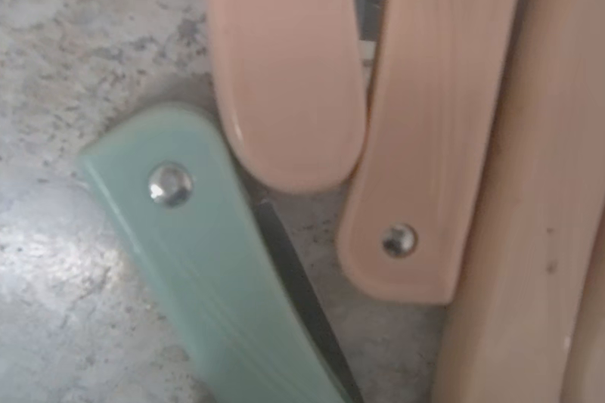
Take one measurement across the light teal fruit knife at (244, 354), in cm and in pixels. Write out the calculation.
Physical size: about 2.4 cm
Opposite edges: (201, 379), (320, 313)
Apparent size = sqrt((320 - 201)^2 + (379 - 313)^2) = 136 px
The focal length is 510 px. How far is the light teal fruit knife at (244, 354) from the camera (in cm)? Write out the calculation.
Depth = focal length * physical size / apparent size = 510 * 2.4 / 136 = 9.0 cm
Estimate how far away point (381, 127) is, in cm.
8.0
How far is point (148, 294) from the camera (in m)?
0.094
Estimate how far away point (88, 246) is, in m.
0.091
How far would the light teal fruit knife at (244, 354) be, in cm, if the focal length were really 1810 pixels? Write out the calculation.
Depth = focal length * physical size / apparent size = 1810 * 2.4 / 136 = 31.9 cm
